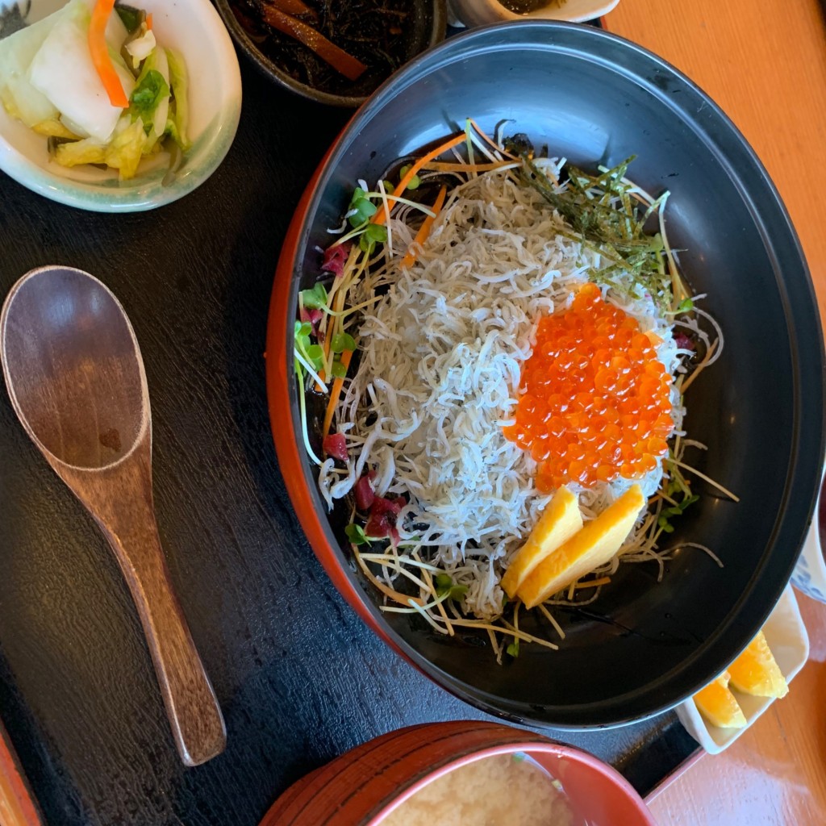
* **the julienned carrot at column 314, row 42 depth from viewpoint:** 32.5 cm
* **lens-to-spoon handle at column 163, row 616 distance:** 28.8 cm
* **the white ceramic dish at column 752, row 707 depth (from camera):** 36.3 cm
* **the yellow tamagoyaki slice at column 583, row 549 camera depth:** 31.9 cm
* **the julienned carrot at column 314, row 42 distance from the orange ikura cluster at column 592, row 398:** 14.7 cm
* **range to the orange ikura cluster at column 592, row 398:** 32.4 cm
